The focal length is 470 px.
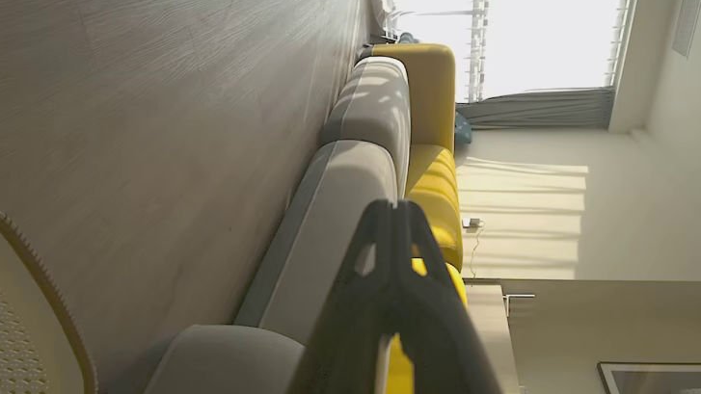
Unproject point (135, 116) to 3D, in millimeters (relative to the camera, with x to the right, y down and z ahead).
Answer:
(-360, -138, 829)

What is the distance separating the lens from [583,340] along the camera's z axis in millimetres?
2581

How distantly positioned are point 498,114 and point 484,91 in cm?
24.7

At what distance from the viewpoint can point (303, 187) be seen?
1647 mm

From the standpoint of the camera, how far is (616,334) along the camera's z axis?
260.0 cm

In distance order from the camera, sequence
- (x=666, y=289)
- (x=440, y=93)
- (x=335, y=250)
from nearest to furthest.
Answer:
1. (x=335, y=250)
2. (x=666, y=289)
3. (x=440, y=93)

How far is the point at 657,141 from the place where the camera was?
152.94 inches

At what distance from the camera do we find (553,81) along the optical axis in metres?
4.032

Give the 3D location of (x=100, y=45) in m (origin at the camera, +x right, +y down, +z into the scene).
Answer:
(-0.377, -0.231, 0.739)

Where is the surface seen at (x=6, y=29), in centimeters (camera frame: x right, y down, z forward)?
(-40.6, -19.9, 58.0)

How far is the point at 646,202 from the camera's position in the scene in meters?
3.193

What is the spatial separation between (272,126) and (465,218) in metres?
1.840

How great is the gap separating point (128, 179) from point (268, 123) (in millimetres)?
681

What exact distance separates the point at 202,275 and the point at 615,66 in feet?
13.508

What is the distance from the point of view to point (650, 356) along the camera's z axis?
2.480m

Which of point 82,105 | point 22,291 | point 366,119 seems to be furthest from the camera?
point 366,119

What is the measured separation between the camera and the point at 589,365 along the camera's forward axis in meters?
2.444

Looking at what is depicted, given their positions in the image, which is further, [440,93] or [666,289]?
[440,93]

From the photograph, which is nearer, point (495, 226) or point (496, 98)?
point (495, 226)

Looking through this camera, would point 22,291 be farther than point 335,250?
No

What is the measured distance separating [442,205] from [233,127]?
5.000 ft

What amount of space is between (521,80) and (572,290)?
86.33 inches

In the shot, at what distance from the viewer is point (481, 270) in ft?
8.489
